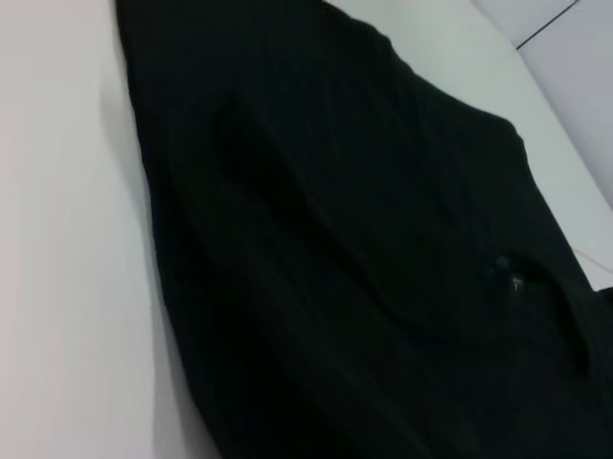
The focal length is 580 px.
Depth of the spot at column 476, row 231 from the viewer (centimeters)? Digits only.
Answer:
43.0
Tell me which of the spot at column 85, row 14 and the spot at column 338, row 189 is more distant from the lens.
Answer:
spot at column 338, row 189
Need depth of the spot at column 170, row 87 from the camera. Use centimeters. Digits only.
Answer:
26.6
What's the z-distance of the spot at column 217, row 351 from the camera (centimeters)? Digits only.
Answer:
20.4
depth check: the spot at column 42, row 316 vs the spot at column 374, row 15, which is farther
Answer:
spot at column 374, row 15
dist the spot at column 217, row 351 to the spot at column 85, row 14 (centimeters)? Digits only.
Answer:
15.8
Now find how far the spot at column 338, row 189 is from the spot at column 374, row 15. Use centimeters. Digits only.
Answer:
30.4
